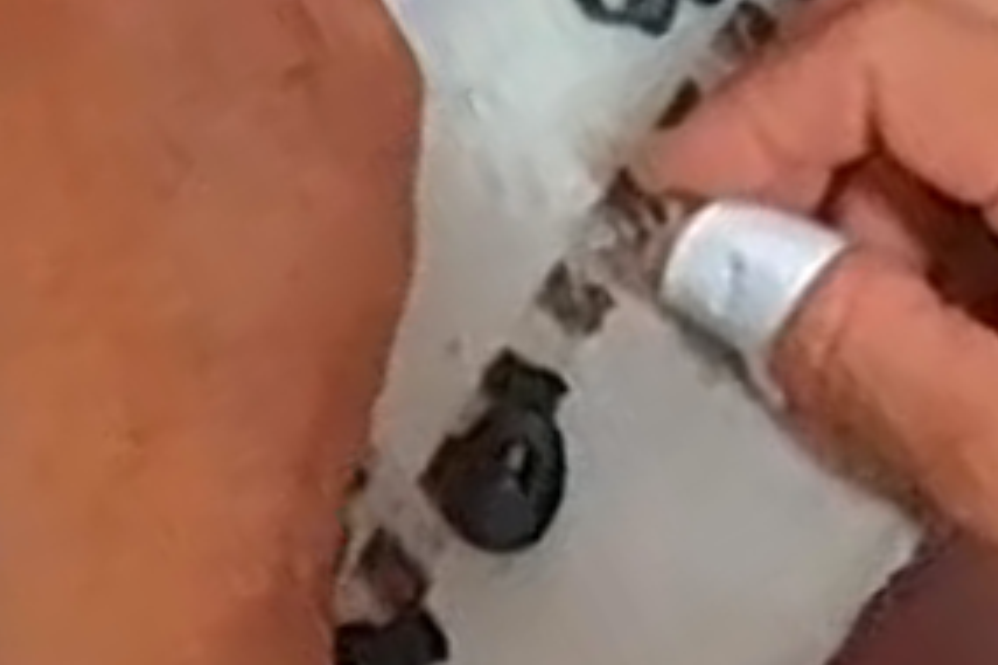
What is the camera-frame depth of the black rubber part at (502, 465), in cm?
40.1
